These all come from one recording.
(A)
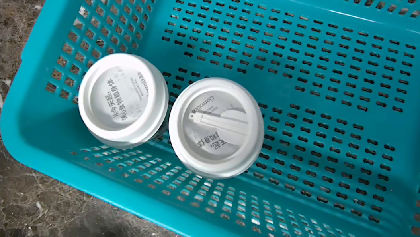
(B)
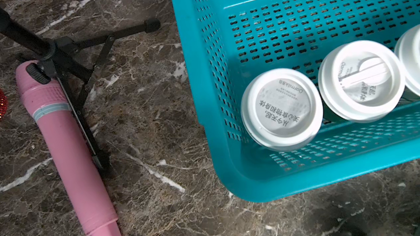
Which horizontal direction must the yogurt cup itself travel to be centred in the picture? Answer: Left.
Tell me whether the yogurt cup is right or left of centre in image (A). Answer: Left.
